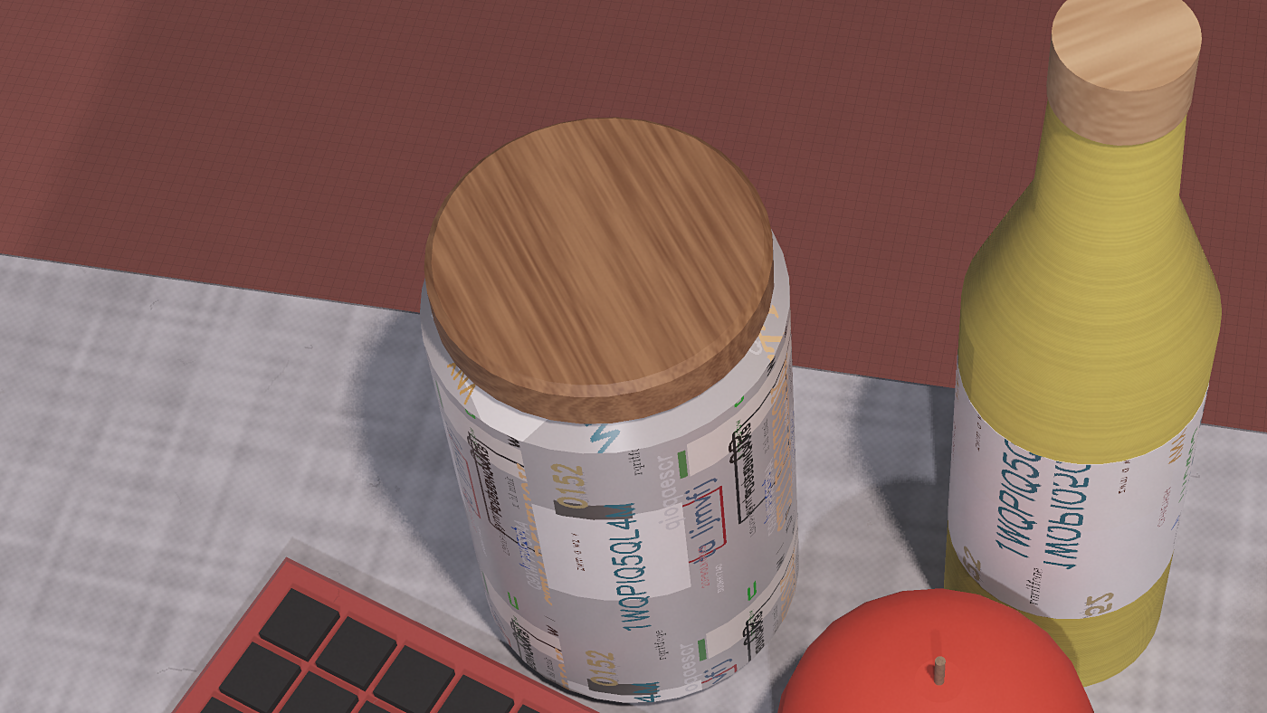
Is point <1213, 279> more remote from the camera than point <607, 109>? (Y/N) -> N.
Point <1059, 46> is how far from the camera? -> Maybe 50.7 centimeters.
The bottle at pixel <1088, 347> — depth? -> I'd say 55.7 centimeters.
